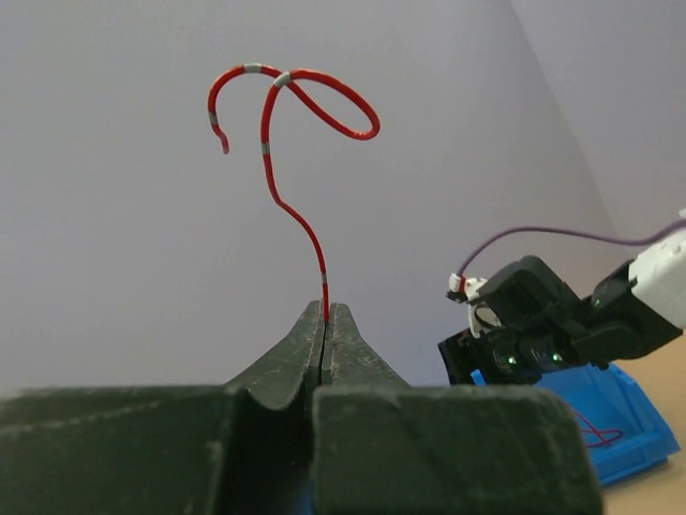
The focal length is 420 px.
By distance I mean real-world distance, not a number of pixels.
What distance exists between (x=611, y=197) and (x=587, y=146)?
0.129 metres

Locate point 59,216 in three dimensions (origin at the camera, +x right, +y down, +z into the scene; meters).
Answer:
(-0.432, -0.071, 0.626)

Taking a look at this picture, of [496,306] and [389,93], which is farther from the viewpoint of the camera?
[389,93]

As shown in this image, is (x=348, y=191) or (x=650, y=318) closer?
(x=650, y=318)

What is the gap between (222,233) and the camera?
701 millimetres

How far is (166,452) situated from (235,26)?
2.565 feet

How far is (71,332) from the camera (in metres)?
0.641

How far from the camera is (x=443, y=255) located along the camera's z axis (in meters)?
0.839

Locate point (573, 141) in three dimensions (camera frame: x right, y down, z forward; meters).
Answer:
(0.510, -0.274, 0.930)

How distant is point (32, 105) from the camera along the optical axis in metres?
0.601

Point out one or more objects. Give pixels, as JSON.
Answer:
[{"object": "red cable", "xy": [295, 215]}]

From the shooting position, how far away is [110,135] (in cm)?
63.7

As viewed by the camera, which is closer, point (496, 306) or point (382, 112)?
point (496, 306)

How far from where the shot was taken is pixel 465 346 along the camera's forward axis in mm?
495

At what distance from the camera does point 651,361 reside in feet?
2.270

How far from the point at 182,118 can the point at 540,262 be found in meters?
0.569

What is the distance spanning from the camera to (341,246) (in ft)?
2.534

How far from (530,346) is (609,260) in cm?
69.8
